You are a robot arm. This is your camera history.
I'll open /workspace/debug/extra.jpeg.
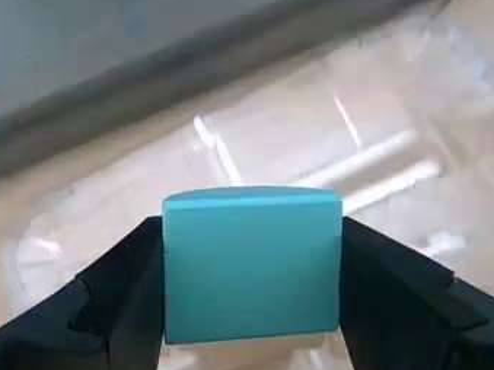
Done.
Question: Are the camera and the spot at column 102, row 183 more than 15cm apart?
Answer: yes

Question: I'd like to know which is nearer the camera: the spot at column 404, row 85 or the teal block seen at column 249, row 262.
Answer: the teal block seen at column 249, row 262

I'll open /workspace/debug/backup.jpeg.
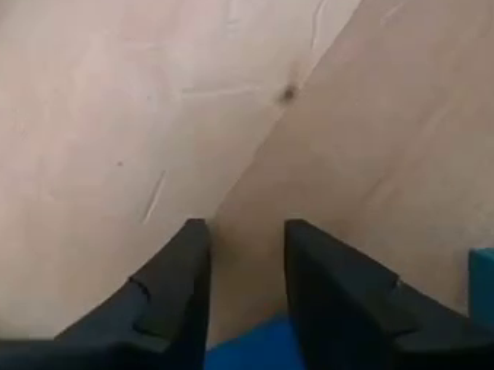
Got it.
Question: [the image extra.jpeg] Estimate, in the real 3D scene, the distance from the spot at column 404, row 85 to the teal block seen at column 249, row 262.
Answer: approximately 15.4cm

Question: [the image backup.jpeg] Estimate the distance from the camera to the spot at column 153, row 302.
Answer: approximately 6.7cm

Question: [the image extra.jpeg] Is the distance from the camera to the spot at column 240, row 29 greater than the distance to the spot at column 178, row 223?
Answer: yes

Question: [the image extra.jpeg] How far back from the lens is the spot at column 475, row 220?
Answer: approximately 20.7cm

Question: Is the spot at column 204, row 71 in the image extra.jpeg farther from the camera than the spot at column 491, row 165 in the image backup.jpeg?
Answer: yes

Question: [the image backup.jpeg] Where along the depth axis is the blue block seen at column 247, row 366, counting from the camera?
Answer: approximately 11.0cm

